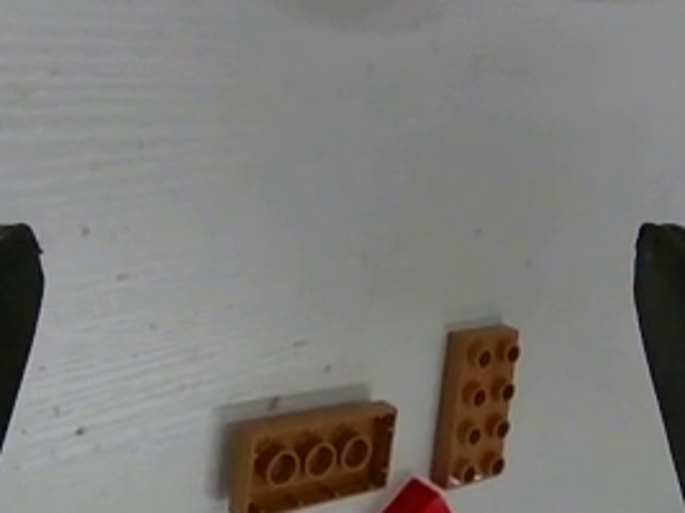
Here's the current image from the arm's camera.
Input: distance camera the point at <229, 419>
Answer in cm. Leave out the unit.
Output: 34.8
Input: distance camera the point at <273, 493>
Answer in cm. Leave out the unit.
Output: 35.9
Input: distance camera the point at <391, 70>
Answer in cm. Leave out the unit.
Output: 35.3
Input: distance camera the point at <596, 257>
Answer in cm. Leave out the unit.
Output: 45.2
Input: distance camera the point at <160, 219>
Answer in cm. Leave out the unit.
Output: 31.2
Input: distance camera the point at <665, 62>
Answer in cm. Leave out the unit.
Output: 44.9
